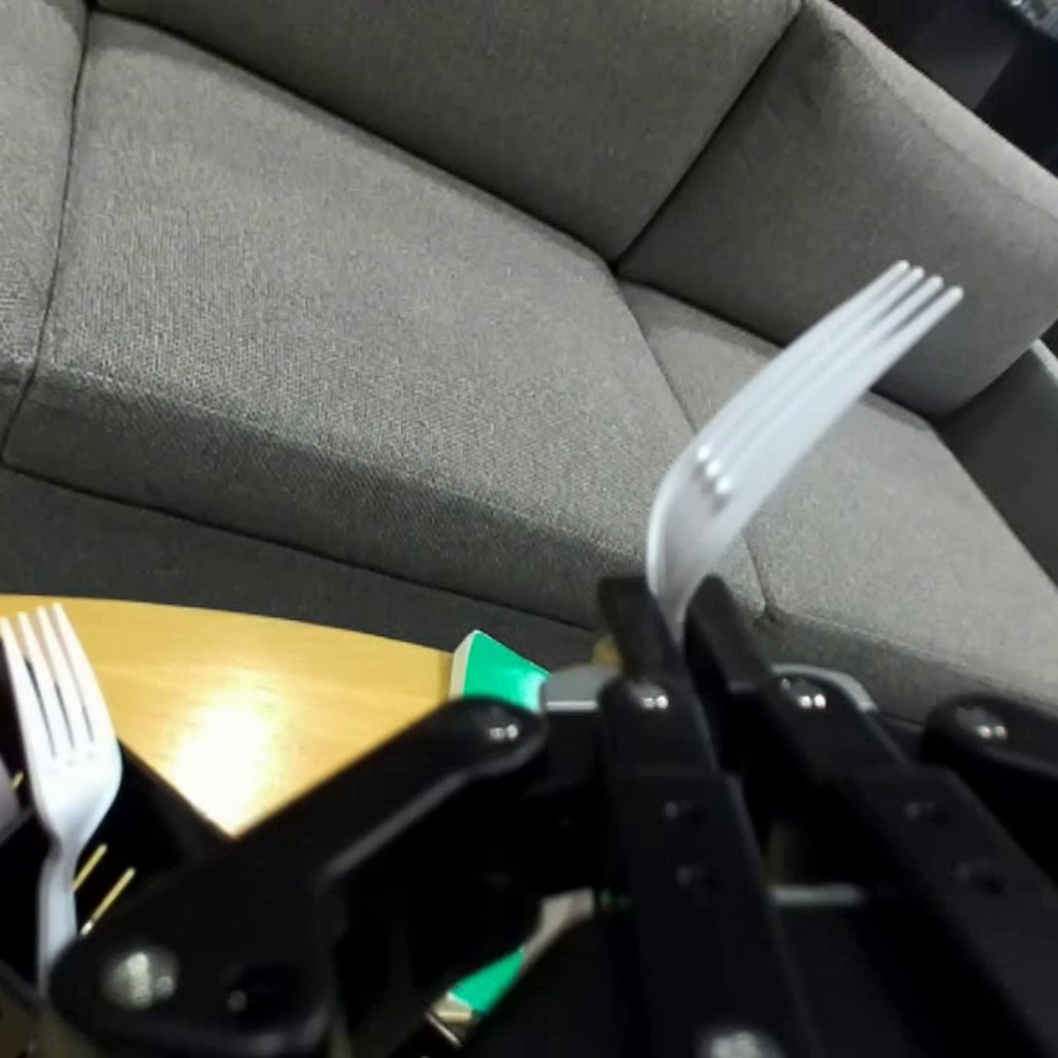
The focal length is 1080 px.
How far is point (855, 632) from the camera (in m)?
1.061
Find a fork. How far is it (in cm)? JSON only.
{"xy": [72, 751], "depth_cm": 25.8}
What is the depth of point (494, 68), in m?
1.133
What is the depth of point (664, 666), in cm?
13.8
